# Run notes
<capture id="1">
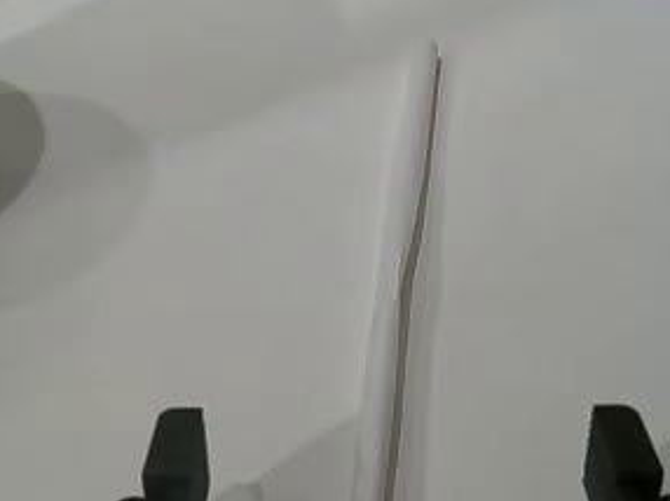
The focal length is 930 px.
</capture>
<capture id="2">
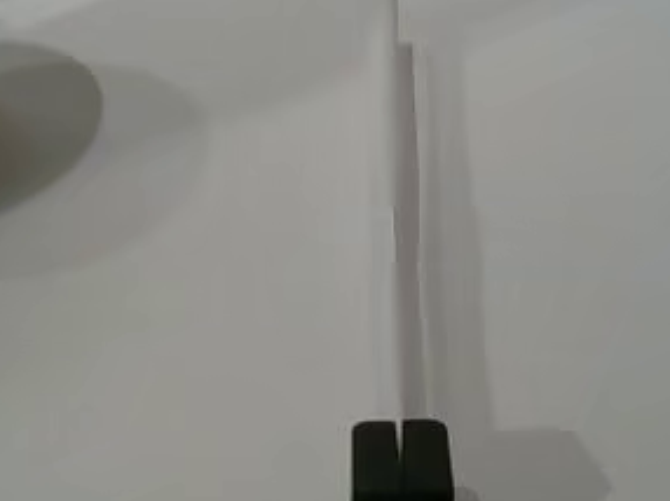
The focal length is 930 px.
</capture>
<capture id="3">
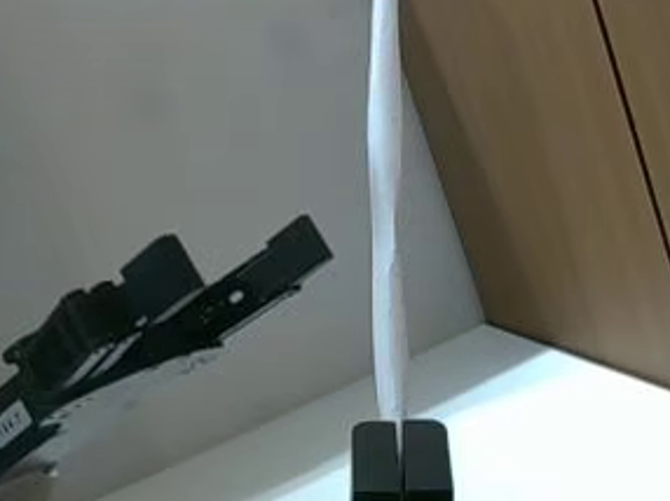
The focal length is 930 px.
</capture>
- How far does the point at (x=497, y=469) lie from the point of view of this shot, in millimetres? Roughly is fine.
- The camera is 631 mm from the point at (x=497, y=469).
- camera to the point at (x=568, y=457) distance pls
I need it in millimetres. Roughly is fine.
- Roughly 618 mm.
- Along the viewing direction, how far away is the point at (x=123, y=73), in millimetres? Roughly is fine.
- The camera is 740 mm from the point at (x=123, y=73).
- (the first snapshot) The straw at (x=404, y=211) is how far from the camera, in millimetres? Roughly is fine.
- 249 mm or so.
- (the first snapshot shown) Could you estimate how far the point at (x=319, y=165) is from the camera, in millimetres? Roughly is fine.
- The depth is 266 mm.
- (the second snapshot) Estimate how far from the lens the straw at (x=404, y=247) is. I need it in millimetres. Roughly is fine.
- About 232 mm.
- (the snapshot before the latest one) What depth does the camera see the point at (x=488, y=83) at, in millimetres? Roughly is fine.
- Estimated at 283 mm.
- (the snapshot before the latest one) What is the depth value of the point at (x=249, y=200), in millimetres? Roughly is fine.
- I'd estimate 250 mm.
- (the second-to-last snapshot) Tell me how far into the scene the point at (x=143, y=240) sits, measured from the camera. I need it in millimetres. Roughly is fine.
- Looks like 239 mm.
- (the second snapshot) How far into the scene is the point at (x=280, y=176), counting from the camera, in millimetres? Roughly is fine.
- I'd say 257 mm.
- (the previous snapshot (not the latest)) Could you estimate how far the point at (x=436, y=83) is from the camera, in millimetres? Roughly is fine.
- That's 284 mm.
